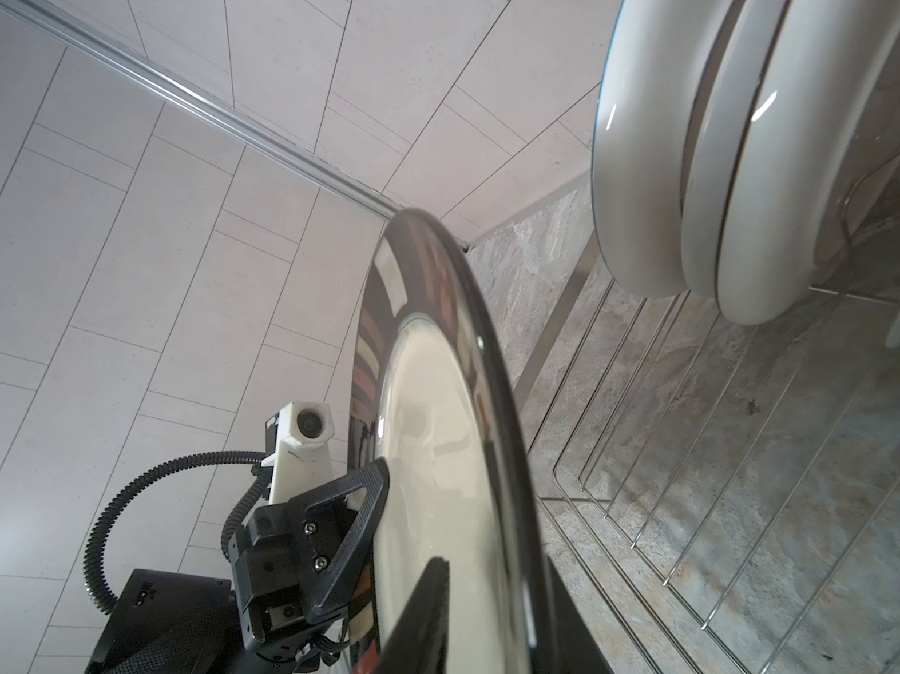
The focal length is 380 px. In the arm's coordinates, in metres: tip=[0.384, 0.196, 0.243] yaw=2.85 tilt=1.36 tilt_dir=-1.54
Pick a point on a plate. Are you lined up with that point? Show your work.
Plate: pixel (409, 337)
Where the gripper would land if lowered vertically: (843, 645)
Gap right in the image ≈ -0.031 m
Gap up in the image ≈ 0.094 m
Image right, in the arm's axes = (cos(yaw), sin(yaw)) = (cos(2.85), sin(2.85)) = (-0.958, 0.287)
Image up, in the arm's axes = (-sin(yaw), cos(yaw)) = (-0.287, -0.958)
Move = gap right × image right + gap up × image up = -0.031 × (-0.958, 0.287) + 0.094 × (-0.287, -0.958) = (0.003, -0.099) m
Goal = tip + move = (0.384, 0.196) + (0.003, -0.099) = (0.387, 0.097) m
Distance to move = √(0.003² + (-0.099)²) = 0.099 m
Lined up (within 0.02 m)? 0.099 ≥ 0.02, so no
